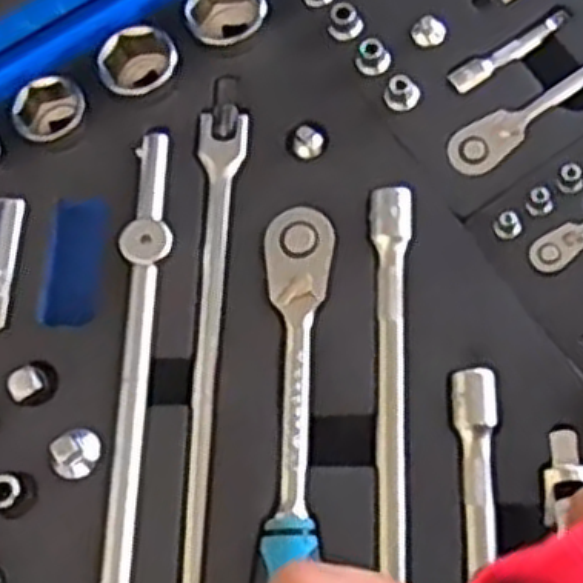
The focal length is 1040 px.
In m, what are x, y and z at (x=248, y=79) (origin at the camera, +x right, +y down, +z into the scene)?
(-0.022, -0.109, 0.536)

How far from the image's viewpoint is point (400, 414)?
0.472 m

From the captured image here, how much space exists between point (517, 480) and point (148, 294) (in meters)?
0.192

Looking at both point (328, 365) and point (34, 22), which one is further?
point (34, 22)

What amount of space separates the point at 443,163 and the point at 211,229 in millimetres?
117

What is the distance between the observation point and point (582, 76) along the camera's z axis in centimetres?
50.5

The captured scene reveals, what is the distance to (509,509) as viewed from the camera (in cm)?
45.2

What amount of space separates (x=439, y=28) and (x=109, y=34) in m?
0.170

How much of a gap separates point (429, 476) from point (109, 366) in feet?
0.510

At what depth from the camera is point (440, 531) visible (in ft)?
1.486

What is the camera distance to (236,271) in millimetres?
503

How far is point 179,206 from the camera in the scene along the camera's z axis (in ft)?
1.698

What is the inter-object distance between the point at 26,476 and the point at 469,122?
26.1 centimetres

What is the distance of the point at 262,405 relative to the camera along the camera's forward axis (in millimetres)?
481

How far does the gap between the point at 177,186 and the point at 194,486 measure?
14.4cm

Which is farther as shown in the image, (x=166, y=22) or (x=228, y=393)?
(x=166, y=22)

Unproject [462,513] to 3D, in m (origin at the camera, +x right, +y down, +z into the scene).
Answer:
(0.074, 0.095, 0.455)

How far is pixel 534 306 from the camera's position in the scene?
0.475 meters

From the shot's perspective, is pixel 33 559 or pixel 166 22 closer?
pixel 33 559

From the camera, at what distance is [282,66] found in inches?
21.04

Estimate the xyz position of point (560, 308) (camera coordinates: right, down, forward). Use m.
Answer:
(0.124, 0.008, 0.472)
